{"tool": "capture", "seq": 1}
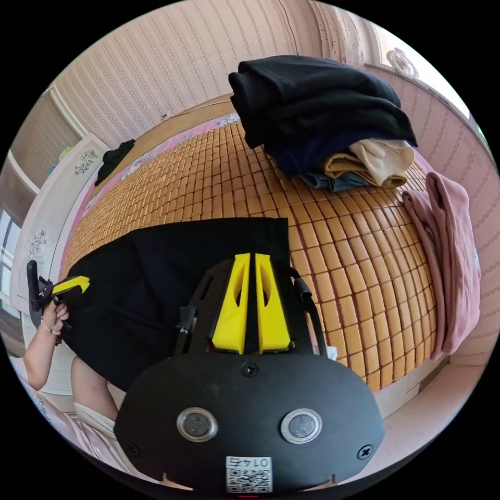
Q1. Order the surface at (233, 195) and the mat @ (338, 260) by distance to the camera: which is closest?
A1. mat @ (338, 260)

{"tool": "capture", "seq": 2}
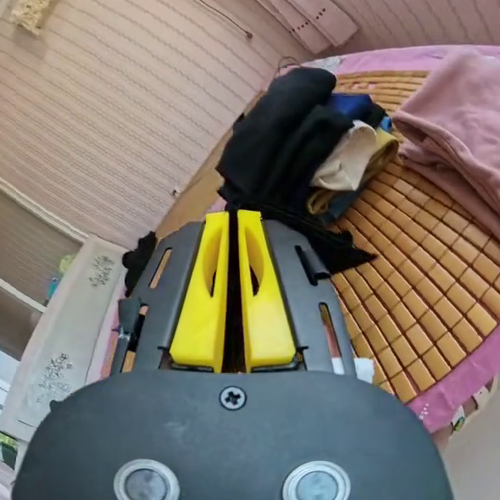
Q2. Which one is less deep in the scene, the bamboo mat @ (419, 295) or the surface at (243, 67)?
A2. bamboo mat @ (419, 295)

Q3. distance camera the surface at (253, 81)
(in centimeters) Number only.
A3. 153.3

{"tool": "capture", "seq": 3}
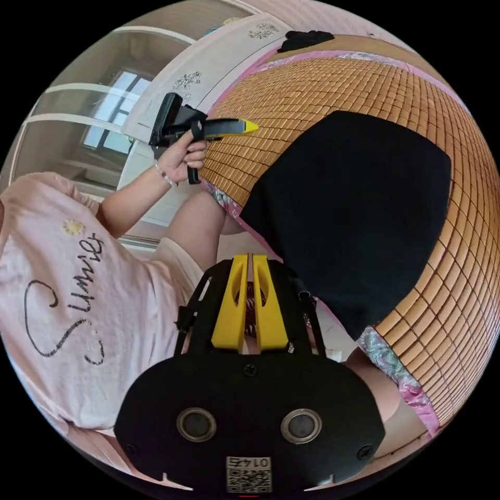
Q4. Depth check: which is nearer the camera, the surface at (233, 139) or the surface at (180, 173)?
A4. surface at (180, 173)

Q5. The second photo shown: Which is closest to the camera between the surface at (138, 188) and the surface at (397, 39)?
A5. surface at (397, 39)

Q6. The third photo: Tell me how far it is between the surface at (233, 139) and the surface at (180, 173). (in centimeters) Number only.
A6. 21.4

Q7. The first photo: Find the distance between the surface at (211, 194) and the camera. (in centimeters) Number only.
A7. 29.4

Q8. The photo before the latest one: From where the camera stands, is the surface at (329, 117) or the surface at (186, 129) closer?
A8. surface at (329, 117)

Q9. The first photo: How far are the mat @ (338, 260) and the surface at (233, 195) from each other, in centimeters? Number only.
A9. 22.4

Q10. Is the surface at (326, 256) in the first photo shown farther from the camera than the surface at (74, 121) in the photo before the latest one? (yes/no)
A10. No

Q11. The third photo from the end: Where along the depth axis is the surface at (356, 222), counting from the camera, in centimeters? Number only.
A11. 20.2

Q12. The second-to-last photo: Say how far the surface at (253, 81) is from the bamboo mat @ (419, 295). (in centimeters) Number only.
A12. 185.1

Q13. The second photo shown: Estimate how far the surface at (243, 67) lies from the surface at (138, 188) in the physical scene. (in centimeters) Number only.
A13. 133.9

